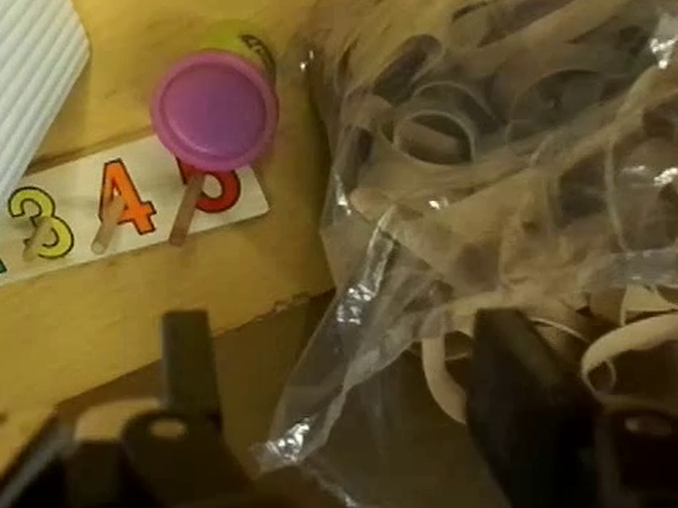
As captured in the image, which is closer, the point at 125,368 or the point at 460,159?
the point at 460,159

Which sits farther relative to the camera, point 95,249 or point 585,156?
point 95,249

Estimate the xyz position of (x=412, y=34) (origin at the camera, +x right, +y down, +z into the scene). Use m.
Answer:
(0.022, -0.067, 0.328)

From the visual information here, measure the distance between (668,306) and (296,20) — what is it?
0.20 meters

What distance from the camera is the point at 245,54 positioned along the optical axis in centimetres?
41.7

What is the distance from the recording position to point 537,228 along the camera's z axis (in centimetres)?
28.0

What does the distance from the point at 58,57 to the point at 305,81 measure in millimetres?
107

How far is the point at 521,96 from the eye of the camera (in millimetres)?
320

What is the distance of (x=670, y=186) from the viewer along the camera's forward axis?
0.28 meters

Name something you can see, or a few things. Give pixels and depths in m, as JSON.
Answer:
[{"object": "bag", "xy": [539, 130], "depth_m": 0.317}, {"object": "purple-lidded tub", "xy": [214, 109], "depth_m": 0.416}, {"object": "number board", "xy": [115, 212], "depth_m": 0.492}]

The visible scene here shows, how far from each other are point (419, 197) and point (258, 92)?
0.13 meters

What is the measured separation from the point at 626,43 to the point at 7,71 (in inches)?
8.17

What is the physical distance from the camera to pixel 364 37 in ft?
1.17

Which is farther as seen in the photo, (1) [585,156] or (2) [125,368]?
(2) [125,368]

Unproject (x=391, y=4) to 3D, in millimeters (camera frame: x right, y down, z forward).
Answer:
(16, -82, 352)

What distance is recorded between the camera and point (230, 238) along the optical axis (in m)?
0.50

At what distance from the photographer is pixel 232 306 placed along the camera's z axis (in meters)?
0.52

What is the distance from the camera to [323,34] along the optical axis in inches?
15.98
